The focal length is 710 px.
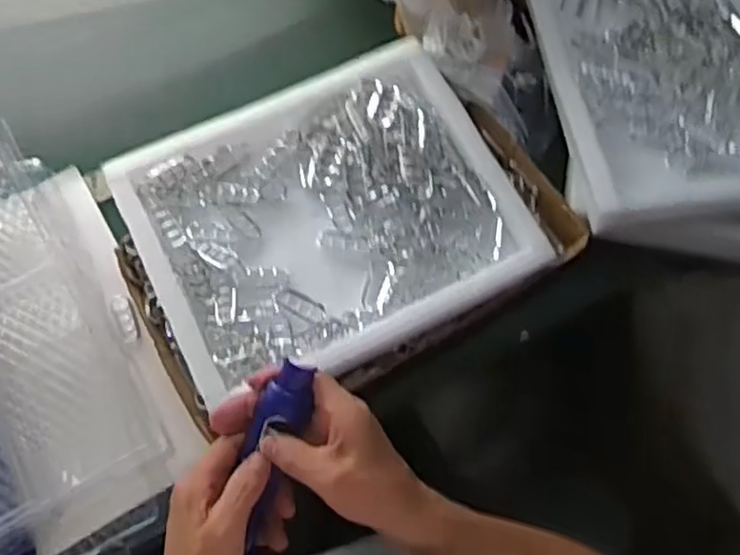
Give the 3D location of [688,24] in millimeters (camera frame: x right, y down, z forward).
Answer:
(336, -267, 748)

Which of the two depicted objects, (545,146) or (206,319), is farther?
(545,146)

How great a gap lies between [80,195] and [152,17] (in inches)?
9.71

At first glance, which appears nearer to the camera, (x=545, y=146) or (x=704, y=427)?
(x=545, y=146)

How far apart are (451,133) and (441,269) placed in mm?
149

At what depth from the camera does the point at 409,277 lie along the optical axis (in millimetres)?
664

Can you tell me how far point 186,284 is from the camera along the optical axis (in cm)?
64.4

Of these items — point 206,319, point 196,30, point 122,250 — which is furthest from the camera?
point 196,30

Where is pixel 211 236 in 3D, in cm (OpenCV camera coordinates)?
(-15.2, -3.9, 67.9)

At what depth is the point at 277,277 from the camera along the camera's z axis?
0.67 m

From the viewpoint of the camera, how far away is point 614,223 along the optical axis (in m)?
0.65

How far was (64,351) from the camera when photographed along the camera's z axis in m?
0.64

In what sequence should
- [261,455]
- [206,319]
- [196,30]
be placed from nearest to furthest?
[261,455]
[206,319]
[196,30]

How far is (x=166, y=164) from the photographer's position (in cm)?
70.3

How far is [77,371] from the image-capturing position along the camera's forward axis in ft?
2.10

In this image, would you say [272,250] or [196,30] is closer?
[272,250]

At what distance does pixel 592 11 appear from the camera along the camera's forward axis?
30.36 inches

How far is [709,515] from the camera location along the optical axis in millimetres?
918

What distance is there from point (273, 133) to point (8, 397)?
1.138 ft

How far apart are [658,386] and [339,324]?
0.55 meters

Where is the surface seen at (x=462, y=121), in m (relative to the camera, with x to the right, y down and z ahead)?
(0.096, -0.160, 0.728)

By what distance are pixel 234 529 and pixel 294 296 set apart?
23.0 cm

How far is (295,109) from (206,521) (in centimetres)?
42.0
